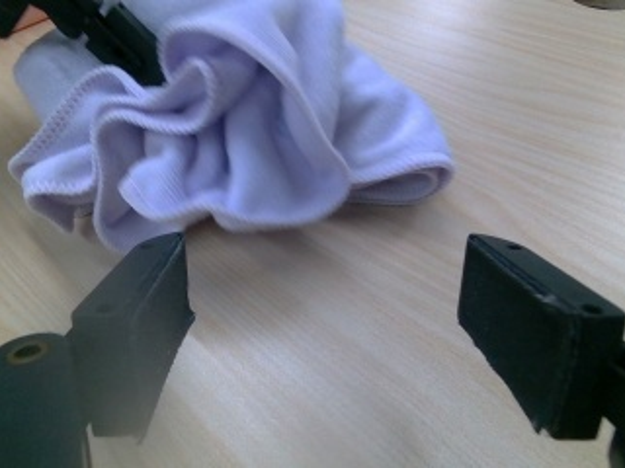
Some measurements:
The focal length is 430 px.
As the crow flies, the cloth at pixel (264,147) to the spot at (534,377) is 12 centimetres.
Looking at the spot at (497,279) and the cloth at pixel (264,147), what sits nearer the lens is the spot at (497,279).
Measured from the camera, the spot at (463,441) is 14 centimetres away.
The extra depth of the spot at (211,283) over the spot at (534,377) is 10 centimetres.
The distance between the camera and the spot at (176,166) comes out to 16 centimetres.
